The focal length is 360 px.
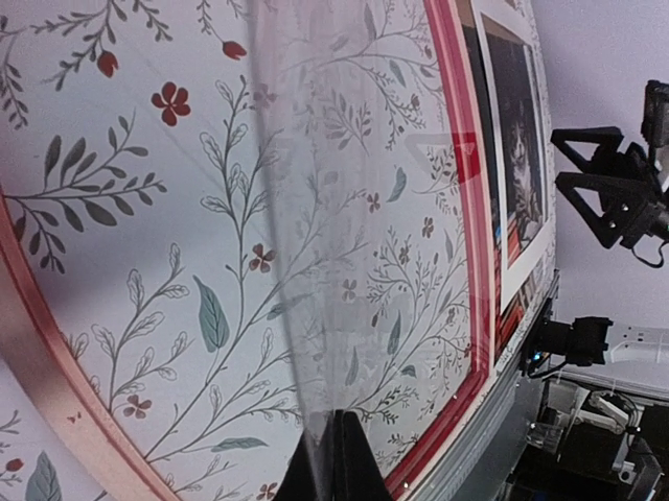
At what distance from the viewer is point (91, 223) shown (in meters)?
0.11

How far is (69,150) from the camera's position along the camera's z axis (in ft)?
0.32

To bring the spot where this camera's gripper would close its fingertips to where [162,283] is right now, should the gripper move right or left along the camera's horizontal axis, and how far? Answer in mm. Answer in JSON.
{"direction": "left", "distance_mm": 67}

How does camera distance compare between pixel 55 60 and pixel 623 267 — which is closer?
pixel 55 60

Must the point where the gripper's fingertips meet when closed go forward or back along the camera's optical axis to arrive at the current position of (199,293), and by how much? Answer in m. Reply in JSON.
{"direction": "forward", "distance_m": 0.047}

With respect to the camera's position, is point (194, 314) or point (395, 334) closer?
point (194, 314)

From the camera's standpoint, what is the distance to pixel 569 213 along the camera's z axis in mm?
644

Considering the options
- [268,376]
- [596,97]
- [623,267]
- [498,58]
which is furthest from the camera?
[623,267]

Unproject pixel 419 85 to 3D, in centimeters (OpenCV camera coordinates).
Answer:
(6.5, -11.8, 24.0)

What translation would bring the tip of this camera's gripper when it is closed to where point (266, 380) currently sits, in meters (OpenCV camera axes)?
(-0.033, 0.016, 0.075)

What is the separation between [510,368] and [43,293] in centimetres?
58.9

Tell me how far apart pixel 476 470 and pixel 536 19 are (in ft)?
2.81

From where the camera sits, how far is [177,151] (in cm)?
12.8

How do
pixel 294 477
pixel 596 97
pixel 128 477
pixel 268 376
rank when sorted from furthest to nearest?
pixel 596 97
pixel 268 376
pixel 128 477
pixel 294 477

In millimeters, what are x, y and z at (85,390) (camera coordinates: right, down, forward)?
(-95, 56, 107)

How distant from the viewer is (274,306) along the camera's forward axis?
16.9cm

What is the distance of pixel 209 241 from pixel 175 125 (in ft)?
0.16

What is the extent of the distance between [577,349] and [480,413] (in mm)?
249

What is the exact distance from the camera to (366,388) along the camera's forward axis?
22.7cm

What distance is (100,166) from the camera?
108 mm

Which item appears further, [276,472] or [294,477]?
[276,472]

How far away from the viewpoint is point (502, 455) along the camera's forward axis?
0.59 m

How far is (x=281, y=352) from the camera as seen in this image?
17.5cm

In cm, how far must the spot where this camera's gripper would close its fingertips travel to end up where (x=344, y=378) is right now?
12.0

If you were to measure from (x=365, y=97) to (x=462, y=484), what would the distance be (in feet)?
1.77

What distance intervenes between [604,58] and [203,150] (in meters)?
0.77

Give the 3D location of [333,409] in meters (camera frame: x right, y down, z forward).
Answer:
(0.002, 0.102, 0.205)
